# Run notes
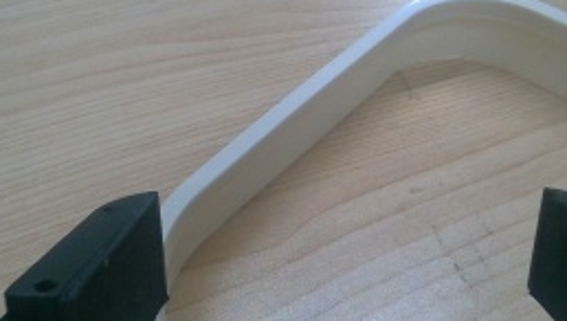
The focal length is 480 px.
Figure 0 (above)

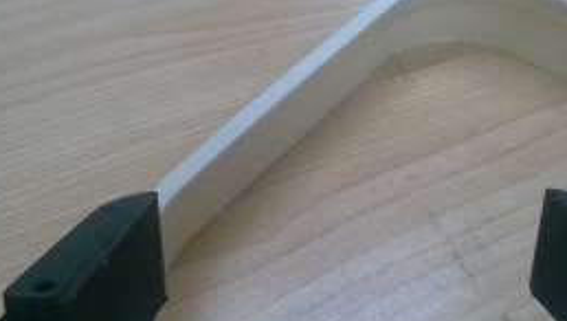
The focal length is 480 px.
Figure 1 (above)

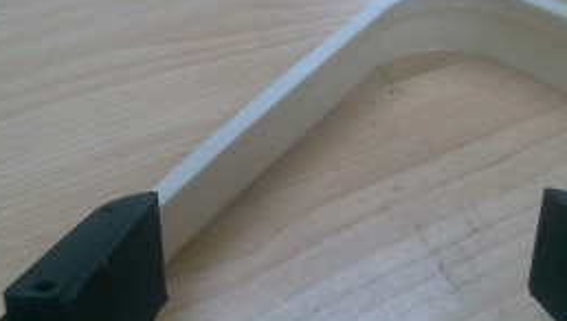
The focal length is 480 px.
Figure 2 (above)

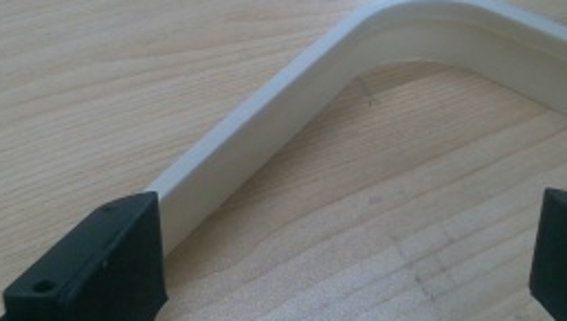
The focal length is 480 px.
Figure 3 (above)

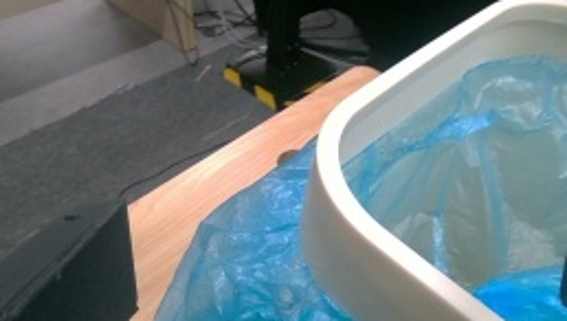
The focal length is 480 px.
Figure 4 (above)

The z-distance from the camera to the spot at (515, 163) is 8 inches.
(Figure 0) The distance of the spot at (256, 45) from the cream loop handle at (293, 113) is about 3 inches.
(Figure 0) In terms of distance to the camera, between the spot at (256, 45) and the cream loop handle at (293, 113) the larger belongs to the spot at (256, 45).
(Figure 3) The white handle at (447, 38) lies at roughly 7 inches from the camera.
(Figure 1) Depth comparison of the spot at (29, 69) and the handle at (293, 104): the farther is the spot at (29, 69).
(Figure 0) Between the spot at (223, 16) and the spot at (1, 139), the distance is 4 inches.
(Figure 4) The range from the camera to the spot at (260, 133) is 25 inches.
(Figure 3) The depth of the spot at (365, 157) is 7 inches.
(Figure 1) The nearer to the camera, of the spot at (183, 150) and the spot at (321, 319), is the spot at (321, 319).
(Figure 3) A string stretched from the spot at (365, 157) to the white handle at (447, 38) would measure 2 inches.
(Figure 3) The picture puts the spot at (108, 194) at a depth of 7 inches.
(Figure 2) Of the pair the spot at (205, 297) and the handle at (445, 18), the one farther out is the handle at (445, 18).
